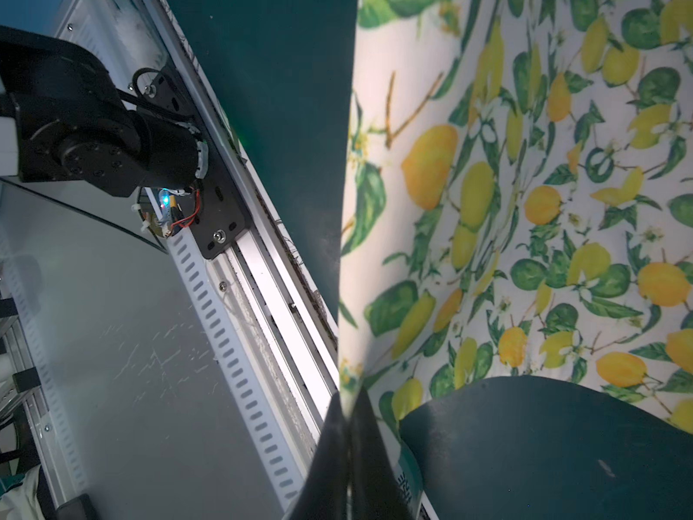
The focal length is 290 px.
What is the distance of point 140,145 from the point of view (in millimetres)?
219

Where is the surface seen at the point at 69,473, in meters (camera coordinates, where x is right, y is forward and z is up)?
(-0.431, 0.463, -0.309)

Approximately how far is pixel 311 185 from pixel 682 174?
24.4cm

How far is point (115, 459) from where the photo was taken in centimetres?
41.3

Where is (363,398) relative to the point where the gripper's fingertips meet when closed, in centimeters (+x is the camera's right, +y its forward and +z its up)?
(0.8, -0.9, 0.7)

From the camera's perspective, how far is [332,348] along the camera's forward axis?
27.2 cm

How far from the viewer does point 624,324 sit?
182 millimetres

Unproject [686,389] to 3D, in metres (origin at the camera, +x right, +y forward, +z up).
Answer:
(0.196, 0.176, -0.070)

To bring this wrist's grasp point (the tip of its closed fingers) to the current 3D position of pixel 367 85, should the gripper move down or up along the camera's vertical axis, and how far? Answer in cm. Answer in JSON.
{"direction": "up", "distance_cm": 7.8}

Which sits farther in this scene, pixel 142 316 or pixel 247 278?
pixel 142 316

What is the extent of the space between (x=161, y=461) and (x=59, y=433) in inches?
9.53

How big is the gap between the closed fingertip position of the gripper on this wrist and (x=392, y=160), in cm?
7.5

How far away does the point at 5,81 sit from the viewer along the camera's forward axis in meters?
0.150

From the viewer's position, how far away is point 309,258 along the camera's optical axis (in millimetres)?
271

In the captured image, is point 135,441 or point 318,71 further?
point 135,441

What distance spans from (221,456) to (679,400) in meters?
0.390

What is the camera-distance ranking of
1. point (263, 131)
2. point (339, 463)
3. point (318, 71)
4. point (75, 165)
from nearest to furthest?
point (339, 463)
point (75, 165)
point (318, 71)
point (263, 131)

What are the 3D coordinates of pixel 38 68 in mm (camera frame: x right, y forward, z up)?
(-185, 165, 108)

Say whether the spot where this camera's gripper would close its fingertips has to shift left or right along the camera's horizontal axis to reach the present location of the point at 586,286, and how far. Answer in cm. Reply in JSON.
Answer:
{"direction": "right", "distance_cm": 15.4}

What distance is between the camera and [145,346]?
37.1 cm

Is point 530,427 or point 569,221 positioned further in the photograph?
point 530,427

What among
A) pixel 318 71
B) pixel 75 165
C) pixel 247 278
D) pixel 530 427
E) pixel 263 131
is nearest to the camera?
pixel 75 165

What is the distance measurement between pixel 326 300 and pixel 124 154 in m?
0.185

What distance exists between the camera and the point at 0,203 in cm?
49.8

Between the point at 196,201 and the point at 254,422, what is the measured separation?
224 millimetres

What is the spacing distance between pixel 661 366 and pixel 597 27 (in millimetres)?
193

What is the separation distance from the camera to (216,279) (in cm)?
31.4
